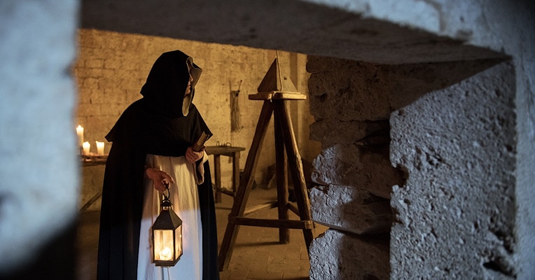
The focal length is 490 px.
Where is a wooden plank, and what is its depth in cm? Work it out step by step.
Location: (245, 185)
Endpoints: (220, 269), (269, 101)
Size in the image = √((269 - 220)² + (269 - 101)²) = 175 px
True size ≈ 130.0 cm
Depth = focal length × true size / size in the image = 490 × 130.0 / 175 = 364.0 cm
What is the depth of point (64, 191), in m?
1.219
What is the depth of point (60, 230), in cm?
121.1
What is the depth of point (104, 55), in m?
5.202
